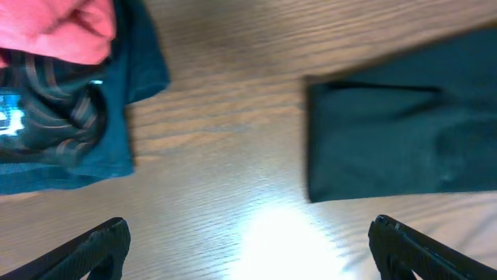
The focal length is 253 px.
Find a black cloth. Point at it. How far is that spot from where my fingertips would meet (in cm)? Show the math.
Where the fingertips would meet: at (247, 230), depth: about 9.5 cm
Black cloth: at (404, 133), depth: about 30.1 cm
Ahead = object depth - fingertip depth = 30.1 - 9.5 = 20.6 cm
Right of the fingertips: about 18.6 cm
Down from the fingertips: about -4.2 cm
Total distance = sqrt(ahead^2 + right^2 + down^2) = sqrt(20.6^2 + 18.6^2 + (-4.2)^2) = 28.1 cm
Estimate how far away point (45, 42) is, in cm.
17.1
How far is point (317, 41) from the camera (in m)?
0.294
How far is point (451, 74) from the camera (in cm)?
30.6
